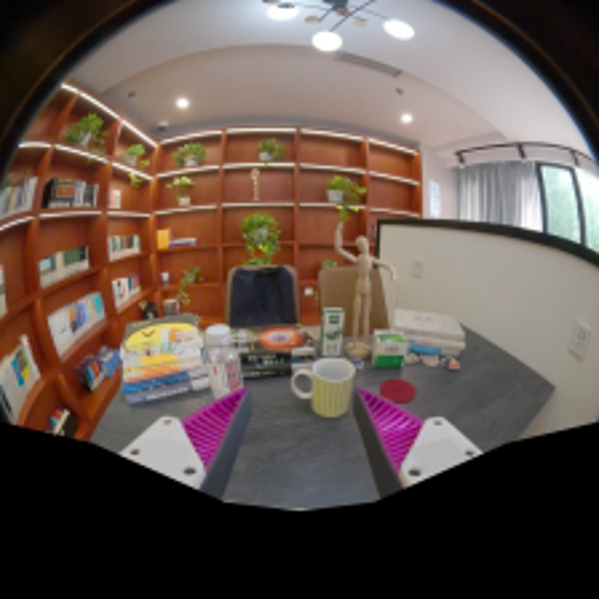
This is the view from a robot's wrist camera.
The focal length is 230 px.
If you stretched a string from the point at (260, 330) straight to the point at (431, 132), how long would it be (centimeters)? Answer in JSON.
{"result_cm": 283.0}

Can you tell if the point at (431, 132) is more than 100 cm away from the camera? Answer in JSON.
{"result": true}

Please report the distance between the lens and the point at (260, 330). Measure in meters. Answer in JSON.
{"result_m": 0.683}

